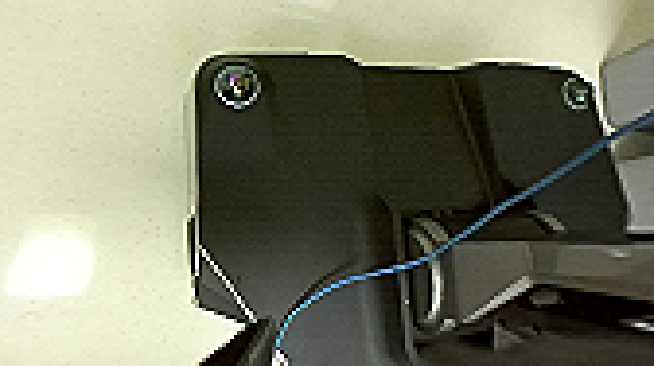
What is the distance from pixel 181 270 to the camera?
2.199 feet

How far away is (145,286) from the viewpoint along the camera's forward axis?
655 mm

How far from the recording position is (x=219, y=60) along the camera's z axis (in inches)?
17.57

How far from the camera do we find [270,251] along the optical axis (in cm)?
41.6

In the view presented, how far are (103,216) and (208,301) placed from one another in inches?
14.14

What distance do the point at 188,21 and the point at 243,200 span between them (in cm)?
50.8

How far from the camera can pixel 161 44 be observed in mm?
718

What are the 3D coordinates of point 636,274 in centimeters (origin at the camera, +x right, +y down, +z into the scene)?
(20.1, 5.9, 22.9)

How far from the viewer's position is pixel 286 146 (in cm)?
45.0

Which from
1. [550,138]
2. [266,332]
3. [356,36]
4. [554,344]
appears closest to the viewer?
[266,332]

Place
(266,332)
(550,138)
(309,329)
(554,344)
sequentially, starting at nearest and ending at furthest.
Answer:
(266,332) < (554,344) < (309,329) < (550,138)

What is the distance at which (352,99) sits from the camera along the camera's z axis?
0.481 meters

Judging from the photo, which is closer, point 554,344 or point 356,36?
point 554,344

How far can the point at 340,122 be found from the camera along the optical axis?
470mm

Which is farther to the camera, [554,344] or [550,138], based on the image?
[550,138]

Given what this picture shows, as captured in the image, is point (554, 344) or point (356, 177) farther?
point (356, 177)

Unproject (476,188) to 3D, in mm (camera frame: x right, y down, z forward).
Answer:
(226, 9, 531)

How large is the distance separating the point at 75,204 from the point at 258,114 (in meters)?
0.443

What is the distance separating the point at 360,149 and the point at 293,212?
0.120 meters

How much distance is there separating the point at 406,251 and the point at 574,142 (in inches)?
14.72

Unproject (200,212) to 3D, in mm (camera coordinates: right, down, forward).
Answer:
(-148, 34, 414)

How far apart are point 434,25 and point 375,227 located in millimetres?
677

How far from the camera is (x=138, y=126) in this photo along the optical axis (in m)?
0.688
